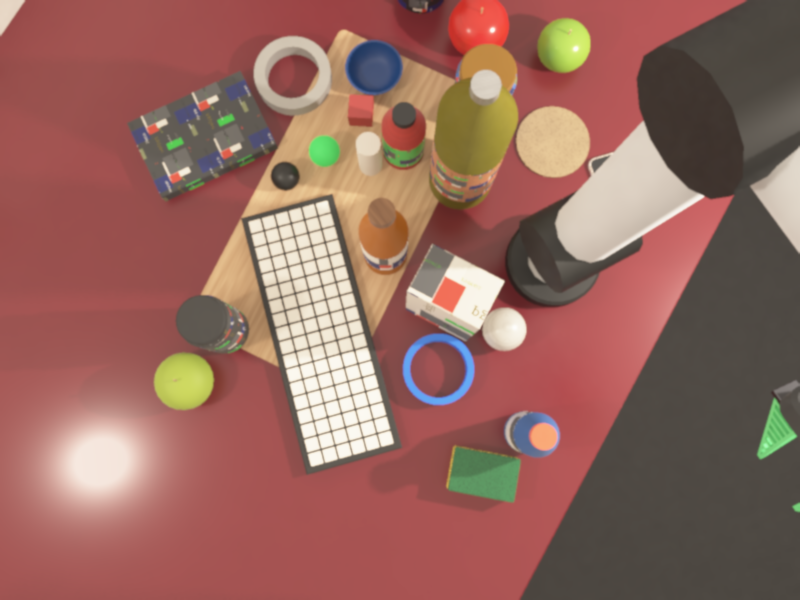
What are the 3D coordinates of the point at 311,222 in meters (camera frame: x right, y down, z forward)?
(-0.121, -0.106, 1.006)

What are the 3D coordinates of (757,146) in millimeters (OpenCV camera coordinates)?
(188, -81, 388)

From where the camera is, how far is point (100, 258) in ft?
3.33

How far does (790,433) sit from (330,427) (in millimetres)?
552

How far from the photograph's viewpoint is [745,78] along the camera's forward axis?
37.9 cm

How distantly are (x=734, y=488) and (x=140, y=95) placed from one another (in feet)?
5.24

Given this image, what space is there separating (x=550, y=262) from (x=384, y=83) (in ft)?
1.30

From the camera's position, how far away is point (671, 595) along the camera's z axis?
1.77 m

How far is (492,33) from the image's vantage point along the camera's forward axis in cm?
99.0

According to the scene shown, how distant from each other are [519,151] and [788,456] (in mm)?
1260

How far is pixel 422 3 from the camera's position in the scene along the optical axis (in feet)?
3.39

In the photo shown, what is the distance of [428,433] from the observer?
3.229 feet

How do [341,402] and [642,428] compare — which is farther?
[642,428]

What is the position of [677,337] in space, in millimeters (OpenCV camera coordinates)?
(699, 94, 1855)

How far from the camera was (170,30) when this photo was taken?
3.482 ft

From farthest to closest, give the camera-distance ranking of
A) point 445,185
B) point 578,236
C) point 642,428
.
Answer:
point 642,428
point 445,185
point 578,236

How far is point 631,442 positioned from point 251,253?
1199 millimetres

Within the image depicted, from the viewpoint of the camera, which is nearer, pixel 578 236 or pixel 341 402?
pixel 578 236

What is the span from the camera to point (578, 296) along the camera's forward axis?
97.5 cm

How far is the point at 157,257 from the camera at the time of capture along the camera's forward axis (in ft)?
3.33

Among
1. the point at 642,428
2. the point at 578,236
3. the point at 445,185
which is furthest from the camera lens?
the point at 642,428

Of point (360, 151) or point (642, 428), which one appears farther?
point (642, 428)

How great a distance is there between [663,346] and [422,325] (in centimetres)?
106.0
